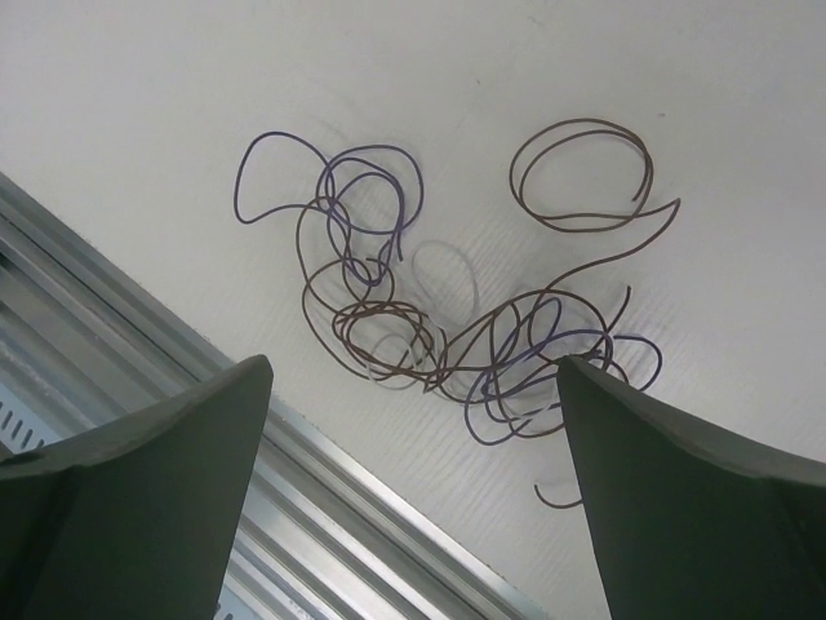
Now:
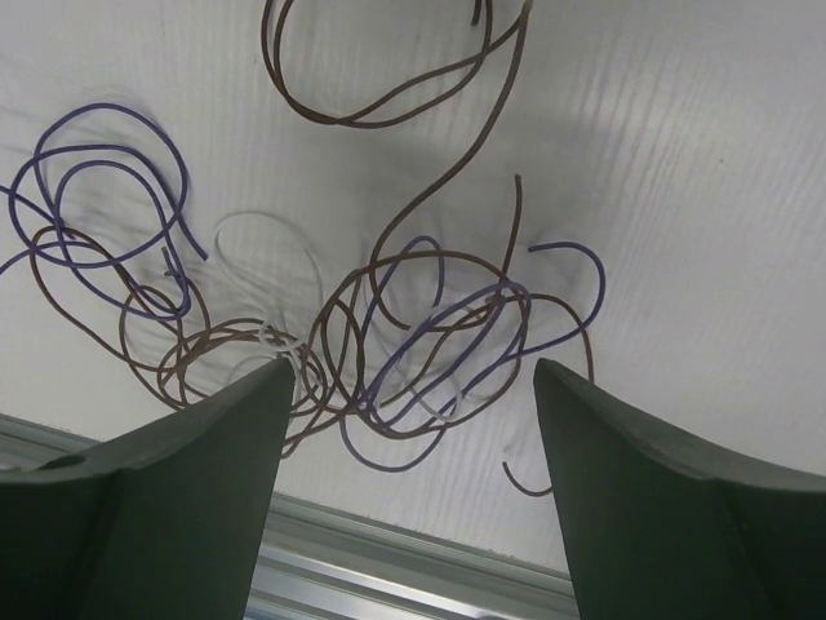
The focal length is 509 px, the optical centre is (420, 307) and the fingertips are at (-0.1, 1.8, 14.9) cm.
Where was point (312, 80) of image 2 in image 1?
[530, 189]
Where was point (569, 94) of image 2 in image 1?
[673, 256]
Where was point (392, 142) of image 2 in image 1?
[558, 242]
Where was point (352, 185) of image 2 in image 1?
[523, 256]
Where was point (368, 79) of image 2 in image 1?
[561, 202]
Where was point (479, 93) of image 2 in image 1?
[620, 237]
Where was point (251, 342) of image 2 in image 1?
[404, 320]
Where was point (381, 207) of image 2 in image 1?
[535, 275]
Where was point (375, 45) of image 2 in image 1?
[573, 187]
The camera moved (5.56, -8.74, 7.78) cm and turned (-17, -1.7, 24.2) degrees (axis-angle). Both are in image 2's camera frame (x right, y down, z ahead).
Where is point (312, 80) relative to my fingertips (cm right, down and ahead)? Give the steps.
Same point in image 1: (530, 189)
Lens distortion: small
With the camera's turn undone = (530, 189) rotated by (17, 1.7, -24.2) degrees = (461, -30)
Shift in x = 461 - 312 = 149 px
Pixels from centre = 461 - 420 = 41 px
Depth = (focal length · move right - pixels from centre · move ahead) / shift = (509 · 5.56 - 41 · 7.78) / 149 = (2830.04 - 318.98) / 149 = 2511.06 / 149 = 16.9 cm
Right of the camera = (x - centre x) · depth / focal length = (312 - 420) · 16.9 / 509 = -3.6 cm
Down from the camera = (y - centre y) · depth / focal length = (80 - 307) · 16.9 / 509 = -7.5 cm
Offset = (right, down, depth) - fingertips = (-3.6, -7.5, 16.9) - (-0.1, 1.8, 14.9) = (-3.5, -9.3, 2.0) cm
Between the fingers? no
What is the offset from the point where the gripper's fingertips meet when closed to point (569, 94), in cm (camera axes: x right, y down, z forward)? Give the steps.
Same point in image 1: (673, 256)
Lens distortion: small
With the camera's turn undone = (673, 256) rotated by (17, 1.7, -24.2) degrees = (639, -24)
Shift in y = -24 - 94 = -118 px
Pixels from centre = -24 - 307 = -331 px
Depth = (focal length · move down - pixels from centre · move ahead) / shift = (509 · (-8.74) - (-331) · 7.78) / (-118) = (-4448.66 - (-2575.18)) / (-118) = -1873.48 / (-118) = 15.9 cm
Right of the camera = (x - centre x) · depth / focal length = (569 - 420) · 15.9 / 509 = 4.7 cm
Down from the camera = (y - centre y) · depth / focal length = (94 - 307) · 15.9 / 509 = -6.7 cm
Offset = (right, down, depth) - fingertips = (4.7, -6.7, 15.9) - (-0.1, 1.8, 14.9) = (4.8, -8.5, 1.0) cm
Between the fingers? no
